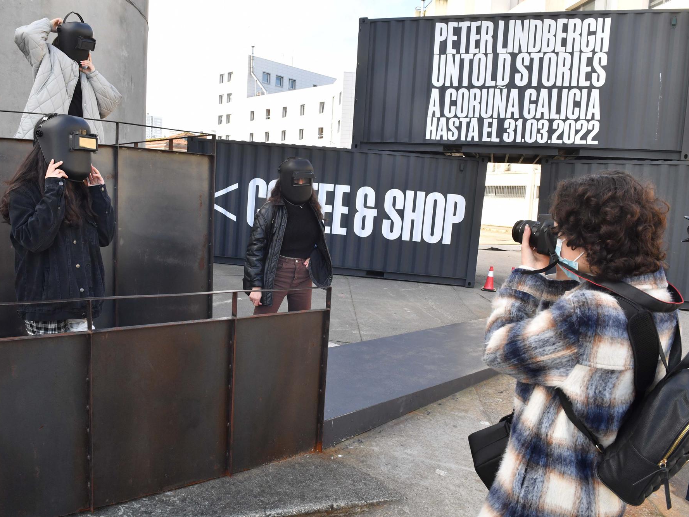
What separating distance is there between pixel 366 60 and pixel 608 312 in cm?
979

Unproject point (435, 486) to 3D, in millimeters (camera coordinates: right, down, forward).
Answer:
(550, 1383, 3371)

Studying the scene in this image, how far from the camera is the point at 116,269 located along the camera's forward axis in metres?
4.15

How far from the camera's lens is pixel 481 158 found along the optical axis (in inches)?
413

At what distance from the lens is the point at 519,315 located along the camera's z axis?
1.76 m

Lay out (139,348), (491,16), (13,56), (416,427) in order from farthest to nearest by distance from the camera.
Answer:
(491,16) → (13,56) → (416,427) → (139,348)

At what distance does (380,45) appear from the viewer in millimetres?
10472

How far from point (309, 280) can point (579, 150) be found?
7.57 meters

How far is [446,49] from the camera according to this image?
10259 mm

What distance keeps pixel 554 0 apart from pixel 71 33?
27.3 m

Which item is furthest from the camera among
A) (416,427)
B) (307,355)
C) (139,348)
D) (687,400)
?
(416,427)

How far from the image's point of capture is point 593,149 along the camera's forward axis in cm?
1008

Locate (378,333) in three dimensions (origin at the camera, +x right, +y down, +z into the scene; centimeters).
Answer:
(40, 89, 655)

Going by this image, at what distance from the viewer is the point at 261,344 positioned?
10.2 ft

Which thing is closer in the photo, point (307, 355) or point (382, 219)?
point (307, 355)

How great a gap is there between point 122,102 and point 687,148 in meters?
9.60

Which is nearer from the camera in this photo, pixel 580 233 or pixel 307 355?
pixel 580 233

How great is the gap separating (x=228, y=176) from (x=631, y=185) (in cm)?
941

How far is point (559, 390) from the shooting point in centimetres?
164

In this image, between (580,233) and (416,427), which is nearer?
(580,233)

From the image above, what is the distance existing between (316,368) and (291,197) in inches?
56.1

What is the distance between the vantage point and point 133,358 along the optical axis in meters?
2.68

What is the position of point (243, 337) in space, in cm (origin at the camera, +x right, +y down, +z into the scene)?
(-56, 44, 303)
